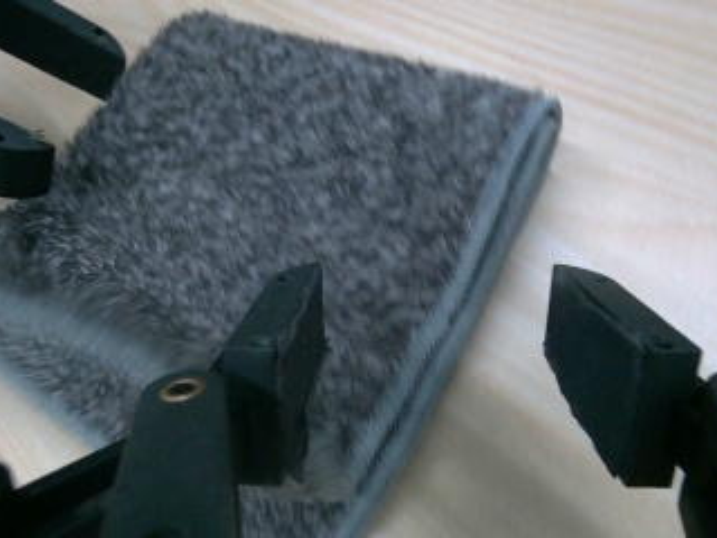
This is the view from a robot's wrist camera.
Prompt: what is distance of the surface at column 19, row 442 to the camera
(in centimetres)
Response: Approx. 16.2 centimetres

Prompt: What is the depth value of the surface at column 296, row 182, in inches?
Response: Approx. 6.0 inches

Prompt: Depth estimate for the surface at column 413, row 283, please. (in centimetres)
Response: Approx. 13.3 centimetres

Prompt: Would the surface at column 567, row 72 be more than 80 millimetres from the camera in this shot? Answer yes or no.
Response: Yes

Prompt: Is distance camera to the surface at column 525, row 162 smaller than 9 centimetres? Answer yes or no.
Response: No

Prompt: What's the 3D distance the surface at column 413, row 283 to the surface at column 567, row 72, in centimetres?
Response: Approx. 10.8 centimetres

